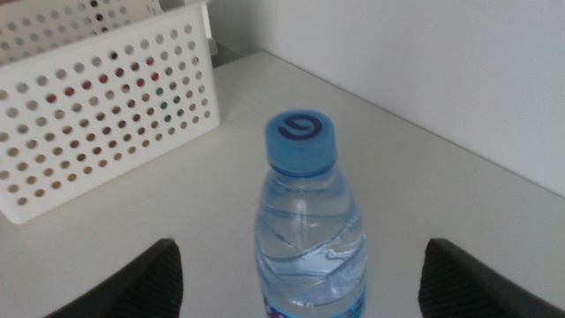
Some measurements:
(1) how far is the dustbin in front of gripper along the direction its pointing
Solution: 0.257 m
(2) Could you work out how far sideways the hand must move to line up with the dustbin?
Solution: Left by 0.175 m
